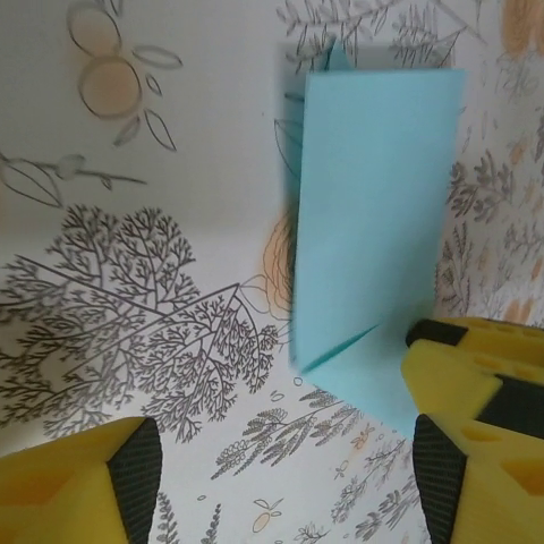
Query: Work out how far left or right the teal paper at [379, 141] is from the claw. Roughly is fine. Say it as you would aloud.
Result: Three centimetres to the right
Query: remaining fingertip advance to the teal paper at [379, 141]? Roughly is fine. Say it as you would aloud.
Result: Eight centimetres
